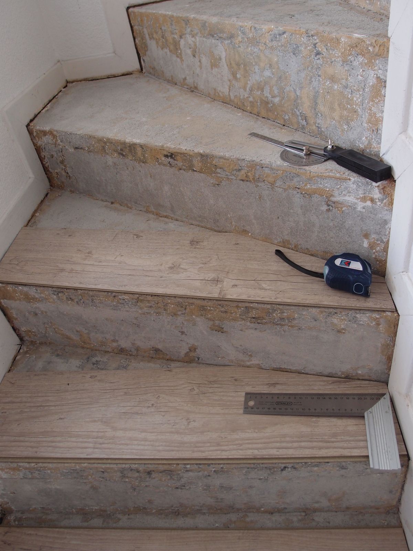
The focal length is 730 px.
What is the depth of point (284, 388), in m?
1.365
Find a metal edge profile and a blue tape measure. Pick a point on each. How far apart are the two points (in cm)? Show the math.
Metal edge profile: at (382, 436), depth ≈ 125.8 cm
Blue tape measure: at (340, 272), depth ≈ 128.3 cm
Gap in the image plane ≈ 29.1 cm
Depth gap = 128.3 − 125.8 = 2.5 cm
Total distance = √(gap in the image plane² + depth gap²) = √(29.1² + 2.5²) = 29.2 cm
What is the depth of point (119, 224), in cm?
159.5
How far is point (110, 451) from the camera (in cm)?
129.9
